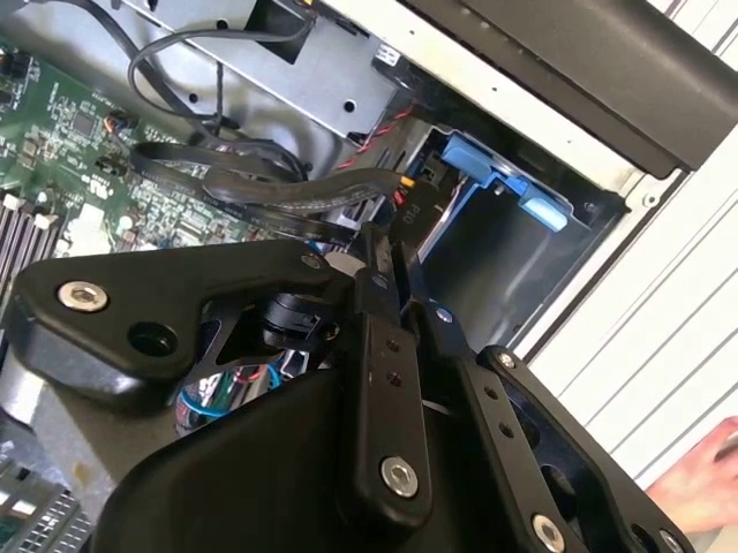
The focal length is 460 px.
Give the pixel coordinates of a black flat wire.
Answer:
(290, 190)

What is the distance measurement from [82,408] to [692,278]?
37.6cm

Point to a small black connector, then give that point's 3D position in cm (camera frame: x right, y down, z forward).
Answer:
[416,205], at (1.7, -2.4, 15.7)

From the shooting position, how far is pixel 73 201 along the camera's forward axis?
0.296 metres

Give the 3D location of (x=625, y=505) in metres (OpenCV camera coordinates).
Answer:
(0.046, 0.042, 0.081)

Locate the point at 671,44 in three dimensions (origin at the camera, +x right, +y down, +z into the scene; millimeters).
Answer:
(87, -66, 129)

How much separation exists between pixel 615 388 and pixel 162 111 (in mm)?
386

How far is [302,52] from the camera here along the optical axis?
0.630 ft

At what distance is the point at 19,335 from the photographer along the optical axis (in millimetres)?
66

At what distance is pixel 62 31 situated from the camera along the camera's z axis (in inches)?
10.72

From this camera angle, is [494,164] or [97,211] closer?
[494,164]

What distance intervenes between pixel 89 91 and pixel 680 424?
0.498 m

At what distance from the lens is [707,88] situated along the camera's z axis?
0.429ft

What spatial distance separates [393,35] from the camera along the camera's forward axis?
126 millimetres

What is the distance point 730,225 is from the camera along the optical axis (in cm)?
30.8

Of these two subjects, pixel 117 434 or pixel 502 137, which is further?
pixel 502 137

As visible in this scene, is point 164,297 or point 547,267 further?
point 547,267

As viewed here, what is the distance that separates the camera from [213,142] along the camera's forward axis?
278 mm

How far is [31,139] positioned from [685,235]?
1.428 feet
